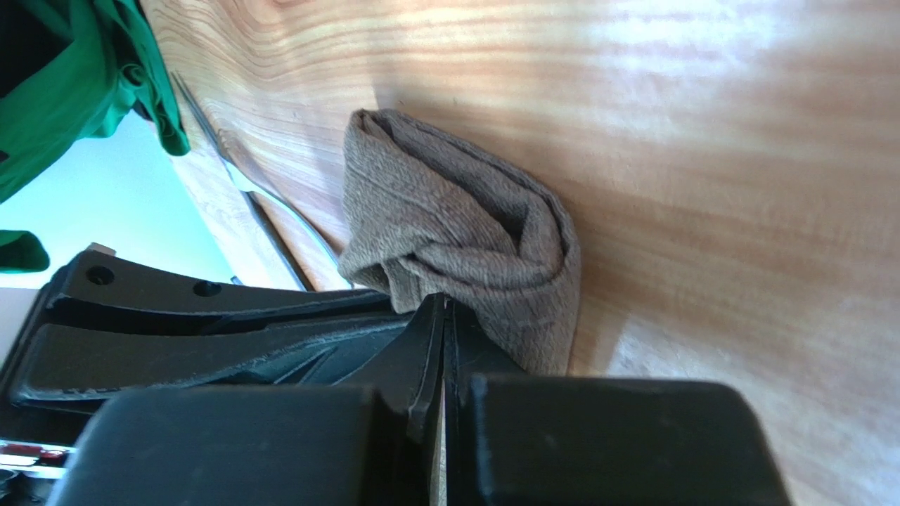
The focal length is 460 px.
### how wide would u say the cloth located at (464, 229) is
About 3.7 cm.

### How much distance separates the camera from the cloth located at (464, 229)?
About 11.0 cm.

